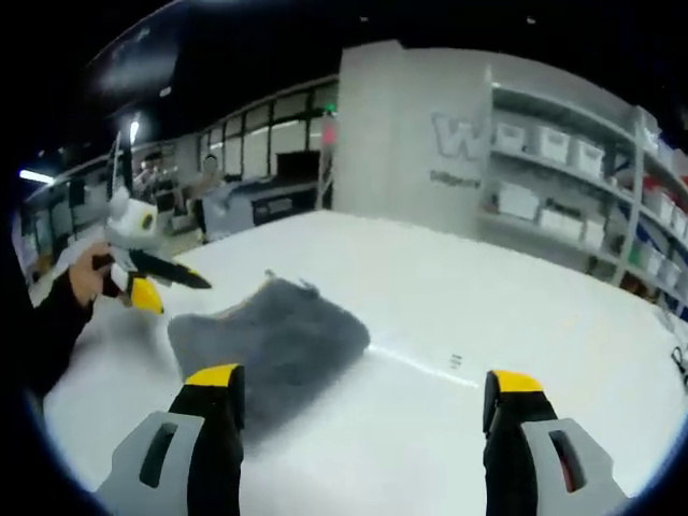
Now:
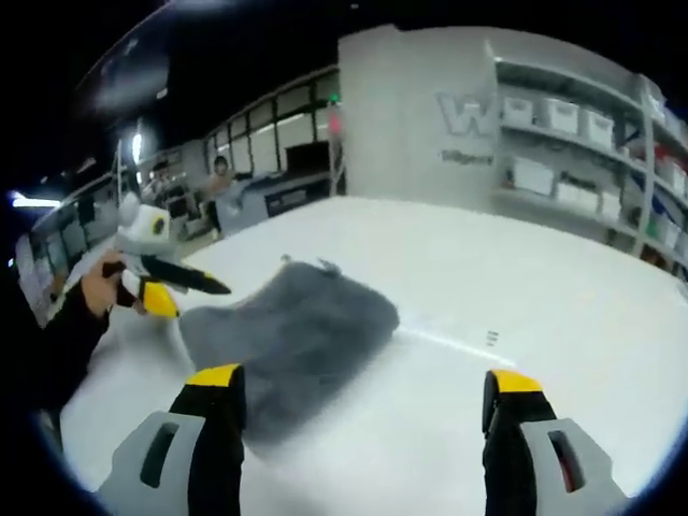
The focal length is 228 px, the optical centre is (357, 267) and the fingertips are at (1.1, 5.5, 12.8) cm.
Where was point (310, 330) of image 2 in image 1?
[289, 344]
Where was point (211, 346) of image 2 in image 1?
[197, 352]
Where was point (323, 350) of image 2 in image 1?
[300, 363]
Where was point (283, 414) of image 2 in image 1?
[260, 418]
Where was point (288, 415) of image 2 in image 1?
[265, 419]
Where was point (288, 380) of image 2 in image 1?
[267, 388]
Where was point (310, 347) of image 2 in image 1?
[289, 360]
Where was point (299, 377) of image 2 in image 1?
[277, 386]
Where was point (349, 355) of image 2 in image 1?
[323, 369]
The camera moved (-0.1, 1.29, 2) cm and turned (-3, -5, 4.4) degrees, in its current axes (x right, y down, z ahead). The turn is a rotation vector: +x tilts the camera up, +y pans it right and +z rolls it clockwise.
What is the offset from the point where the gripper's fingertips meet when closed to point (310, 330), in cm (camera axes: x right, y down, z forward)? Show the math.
In image 1: (289, 344)
Lens distortion: small
With the camera's turn undone = (289, 344) rotated by (3, 5, -4.4) degrees = (316, 334)
Shift in x = 316 - 310 = 6 px, too small to triangulate
Depth ≈ 18.8 cm
Right of the camera ≈ -4.1 cm
Down from the camera ≈ 5.4 cm
Offset = (right, down, depth) - fingertips = (-4.1, 5.4, 18.8) - (1.1, 5.5, 12.8) = (-5.2, -0.1, 6.0) cm
Between the fingers? no
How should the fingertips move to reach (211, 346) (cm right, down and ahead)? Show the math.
In image 1: (197, 352)
Lens distortion: too large to triangulate
Depth ≈ 16.3 cm
Right of the camera ≈ -12.9 cm
Down from the camera ≈ 7.0 cm
Offset = (right, down, depth) - fingertips = (-12.9, 7.0, 16.3) - (1.1, 5.5, 12.8) = (-14.0, 1.5, 3.5) cm
Between the fingers? no
